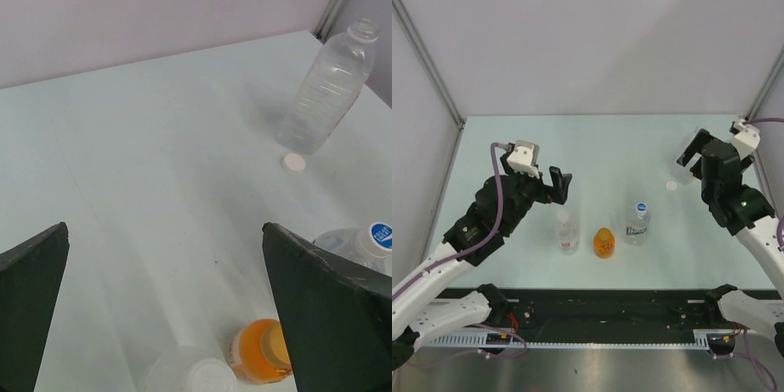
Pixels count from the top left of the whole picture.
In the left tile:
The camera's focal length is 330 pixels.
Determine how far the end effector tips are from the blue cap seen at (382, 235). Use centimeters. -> I'd put it at 24.7 cm.
